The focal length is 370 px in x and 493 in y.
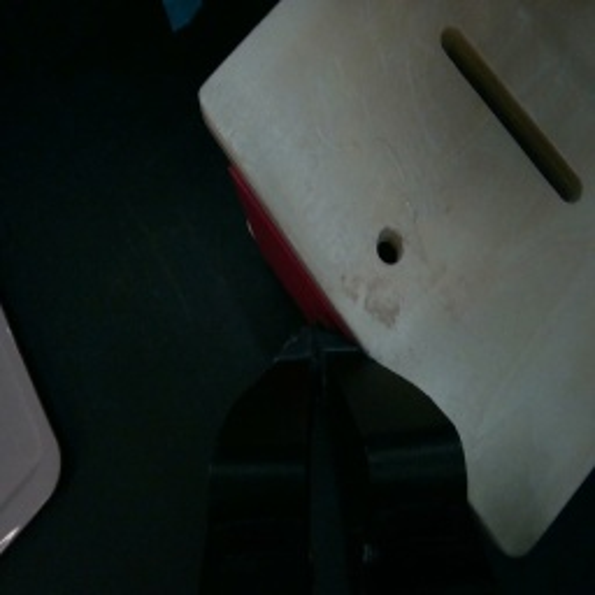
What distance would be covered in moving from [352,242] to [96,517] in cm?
20.3

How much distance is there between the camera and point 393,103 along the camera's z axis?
0.394ft

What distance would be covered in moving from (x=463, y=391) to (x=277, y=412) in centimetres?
6.0

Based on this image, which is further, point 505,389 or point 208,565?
point 505,389

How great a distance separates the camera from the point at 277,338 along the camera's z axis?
0.735 ft

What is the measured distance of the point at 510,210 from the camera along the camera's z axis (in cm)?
11.5

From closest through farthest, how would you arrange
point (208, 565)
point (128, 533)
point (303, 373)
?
point (208, 565) → point (303, 373) → point (128, 533)

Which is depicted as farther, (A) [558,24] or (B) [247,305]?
(B) [247,305]

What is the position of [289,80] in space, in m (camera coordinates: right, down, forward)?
(-0.003, -0.054, 0.122)

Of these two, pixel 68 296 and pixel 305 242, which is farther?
pixel 68 296

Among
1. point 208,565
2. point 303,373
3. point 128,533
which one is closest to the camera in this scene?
point 208,565

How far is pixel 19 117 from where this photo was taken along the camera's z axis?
25.1cm

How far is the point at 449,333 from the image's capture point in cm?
11.1

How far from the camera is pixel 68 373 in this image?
0.23 m

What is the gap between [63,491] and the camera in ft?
0.71

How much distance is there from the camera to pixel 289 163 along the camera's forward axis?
4.68 inches

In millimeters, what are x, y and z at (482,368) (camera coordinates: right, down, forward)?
(55, 17, 110)

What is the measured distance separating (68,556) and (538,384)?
0.823 ft

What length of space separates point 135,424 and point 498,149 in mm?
215

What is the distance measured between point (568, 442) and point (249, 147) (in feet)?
0.39

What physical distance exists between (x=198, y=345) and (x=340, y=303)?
0.14m

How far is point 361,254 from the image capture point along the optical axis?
0.12 metres

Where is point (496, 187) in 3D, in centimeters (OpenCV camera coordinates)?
(6.3, -2.6, 11.6)
